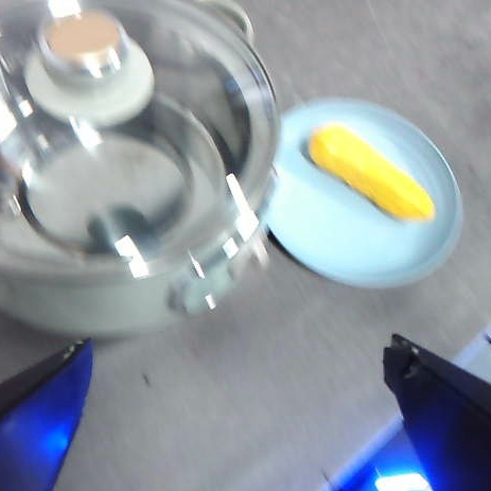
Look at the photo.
**Should the camera swing right or left to carry the yellow corn at (337, 148) away from the centre of the view?**
left

**If a detector's box slid from the lid at (109, 188) onto the yellow corn at (337, 148) by mistake, did it slide right or left?**
right

**Compared with the spot now at the image centre, does the light-blue plate at (321, 220) slip out of the picture earlier or later when the camera turns left?**
earlier

